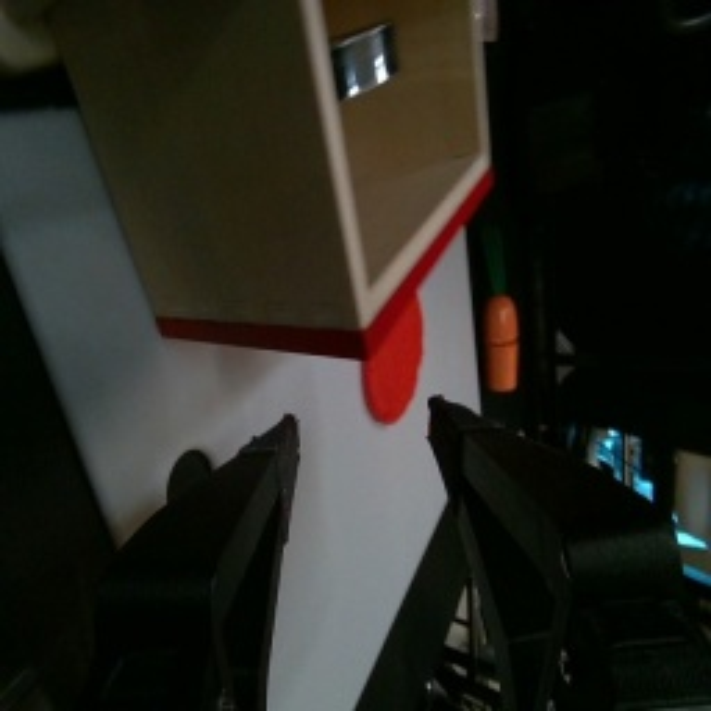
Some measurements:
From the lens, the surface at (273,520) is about 118 millimetres away.
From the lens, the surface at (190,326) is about 133 millimetres away.
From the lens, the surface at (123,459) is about 132 millimetres away.
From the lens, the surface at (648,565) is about 72 millimetres away.
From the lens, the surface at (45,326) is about 114 millimetres away.
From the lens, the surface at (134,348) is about 135 millimetres away.
